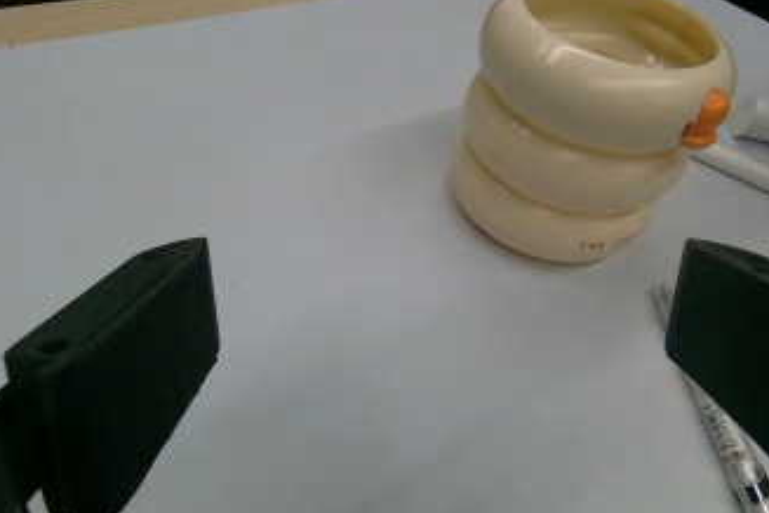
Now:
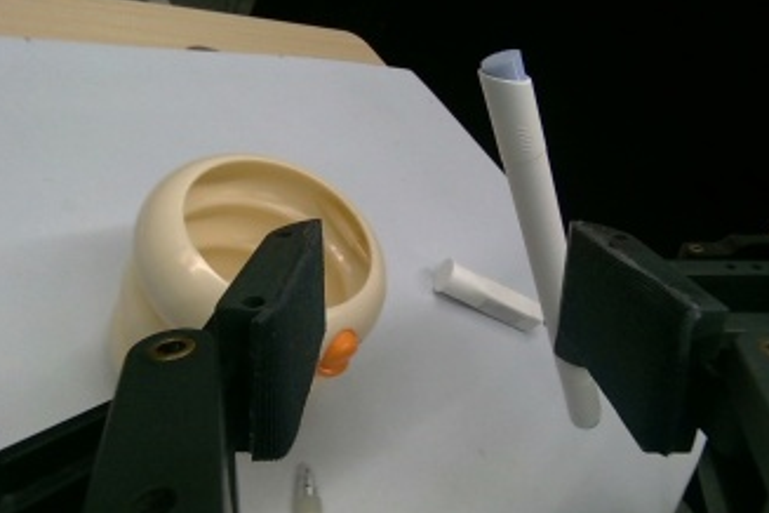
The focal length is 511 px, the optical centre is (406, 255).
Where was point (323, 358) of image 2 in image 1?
[694, 125]
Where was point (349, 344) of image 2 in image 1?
[721, 105]
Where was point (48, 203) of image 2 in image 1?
[365, 107]
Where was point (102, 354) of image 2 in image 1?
[446, 207]
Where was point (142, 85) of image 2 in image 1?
[399, 15]
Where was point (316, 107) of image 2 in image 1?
hidden
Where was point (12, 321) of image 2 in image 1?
[373, 188]
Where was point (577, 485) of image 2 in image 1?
out of view
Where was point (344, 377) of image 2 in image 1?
[666, 218]
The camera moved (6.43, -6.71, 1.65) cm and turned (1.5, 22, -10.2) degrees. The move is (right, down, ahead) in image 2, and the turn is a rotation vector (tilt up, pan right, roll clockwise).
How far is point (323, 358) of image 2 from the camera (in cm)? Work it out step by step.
Match in image 1: (694, 125)
Lens distortion: small
Without the rotation = (694, 125) rotated by (-1.5, -22, 10.2) degrees = (487, 185)
Shift in y = 185 − 358 = -173 px
Pixels from centre = 185 − 255 = -70 px
Depth = (focal length × move down − pixels from centre × move ahead) / shift = (511 × (-6.71) − (-70) × 1.65) / (-173) = (-3428.81 − (-115.5)) / (-173) = -3313.31 / (-173) = 19.2 cm
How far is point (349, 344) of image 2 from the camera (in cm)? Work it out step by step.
Match in image 1: (721, 105)
Lens distortion: small
Without the rotation = (721, 105) rotated by (-1.5, -22, 10.2) degrees = (509, 173)
Shift in y = 173 − 344 = -171 px
Pixels from centre = 173 − 255 = -82 px
Depth = (focal length × move down − pixels from centre × move ahead) / shift = (511 × (-6.71) − (-82) × 1.65) / (-171) = (-3428.81 − (-135.3)) / (-171) = -3293.51 / (-171) = 19.3 cm
